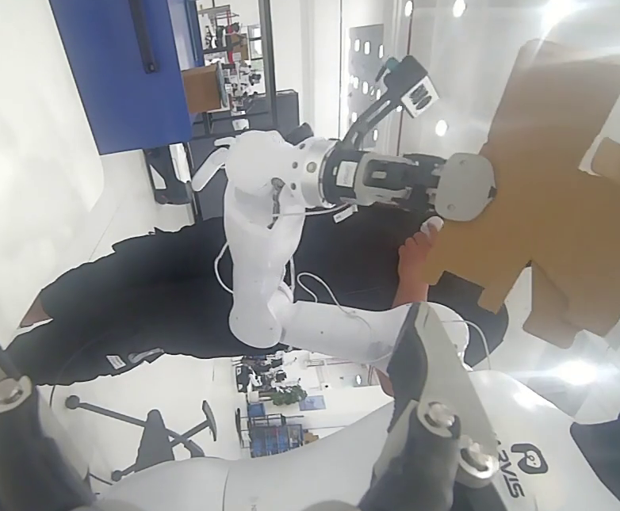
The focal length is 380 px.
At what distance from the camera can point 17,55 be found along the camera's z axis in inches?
15.58

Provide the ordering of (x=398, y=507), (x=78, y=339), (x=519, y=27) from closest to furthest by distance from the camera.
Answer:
(x=398, y=507)
(x=78, y=339)
(x=519, y=27)

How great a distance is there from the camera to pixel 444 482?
0.240ft

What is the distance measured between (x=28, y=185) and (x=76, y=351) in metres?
0.680

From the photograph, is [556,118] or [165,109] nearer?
[556,118]

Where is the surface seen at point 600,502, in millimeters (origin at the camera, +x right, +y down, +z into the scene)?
(281, 236, 384)

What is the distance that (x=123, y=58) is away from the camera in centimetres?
65.6

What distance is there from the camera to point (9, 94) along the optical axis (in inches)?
14.53

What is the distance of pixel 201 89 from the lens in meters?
0.806

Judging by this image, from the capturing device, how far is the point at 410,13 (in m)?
7.218

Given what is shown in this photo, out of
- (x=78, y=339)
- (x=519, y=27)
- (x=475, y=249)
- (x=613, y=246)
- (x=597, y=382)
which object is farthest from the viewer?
(x=519, y=27)

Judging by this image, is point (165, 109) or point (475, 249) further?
point (165, 109)

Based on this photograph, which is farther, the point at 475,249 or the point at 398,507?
the point at 475,249

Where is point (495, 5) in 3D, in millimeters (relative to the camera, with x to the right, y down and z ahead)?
(2486, -3364, 5791)

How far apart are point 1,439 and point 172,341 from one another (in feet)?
3.032

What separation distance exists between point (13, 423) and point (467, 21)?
7414mm

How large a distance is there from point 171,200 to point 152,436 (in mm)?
2610

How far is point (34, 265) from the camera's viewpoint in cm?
37.7

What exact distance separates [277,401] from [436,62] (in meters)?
6.012

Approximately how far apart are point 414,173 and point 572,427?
0.351 metres

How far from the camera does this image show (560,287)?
0.352m

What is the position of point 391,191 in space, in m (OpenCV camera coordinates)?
(0.076, -0.061, 0.397)

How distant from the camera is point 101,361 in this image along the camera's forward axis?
0.919 meters
